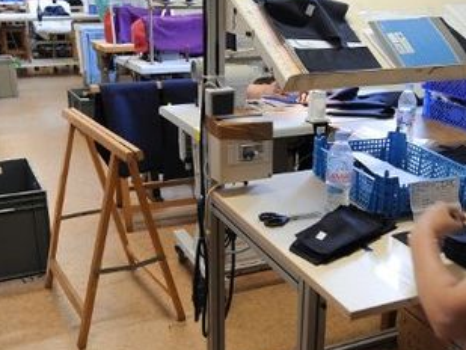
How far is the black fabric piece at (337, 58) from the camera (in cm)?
169.2
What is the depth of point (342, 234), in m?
1.47
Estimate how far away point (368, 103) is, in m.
2.63
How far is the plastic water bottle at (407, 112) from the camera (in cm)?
239.6
